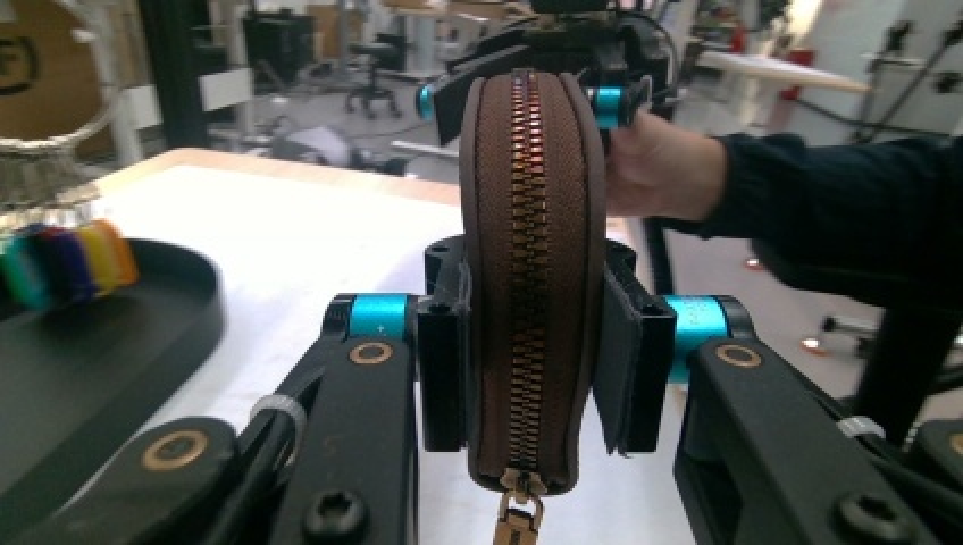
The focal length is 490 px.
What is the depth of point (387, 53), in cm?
388.0
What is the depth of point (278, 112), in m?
2.996
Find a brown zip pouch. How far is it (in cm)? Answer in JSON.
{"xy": [532, 157], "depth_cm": 8.5}
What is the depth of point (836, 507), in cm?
4.5
